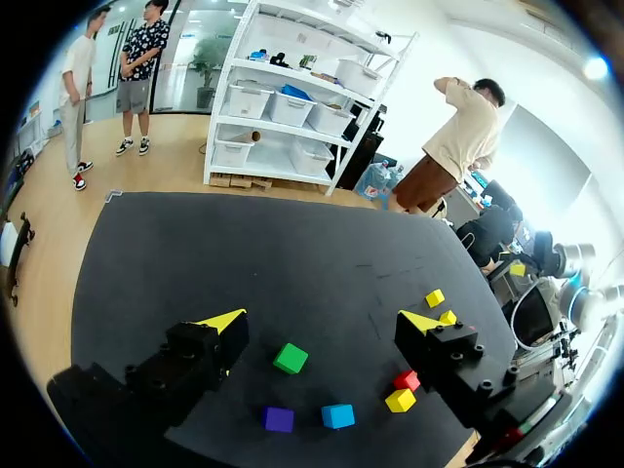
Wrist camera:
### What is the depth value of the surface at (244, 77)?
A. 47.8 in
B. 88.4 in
A

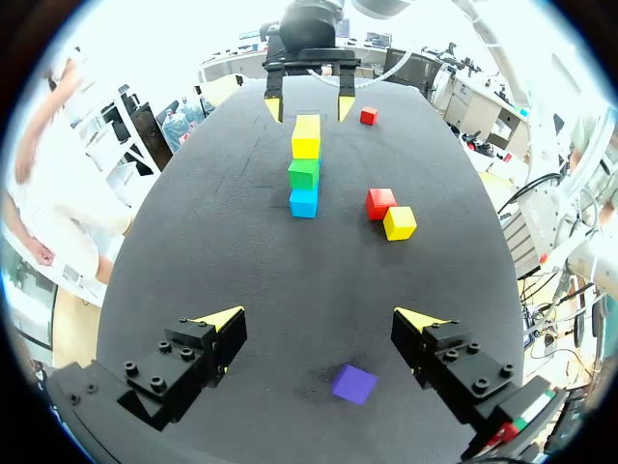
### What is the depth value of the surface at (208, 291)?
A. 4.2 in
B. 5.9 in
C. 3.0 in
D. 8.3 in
D

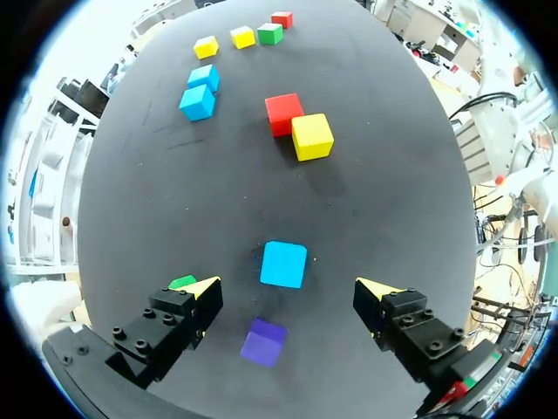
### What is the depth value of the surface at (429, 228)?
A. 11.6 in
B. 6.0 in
B

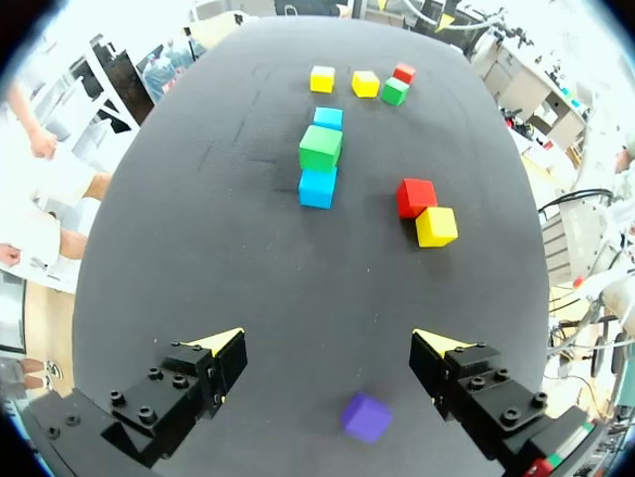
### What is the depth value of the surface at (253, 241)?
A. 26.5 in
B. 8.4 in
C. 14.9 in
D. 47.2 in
B

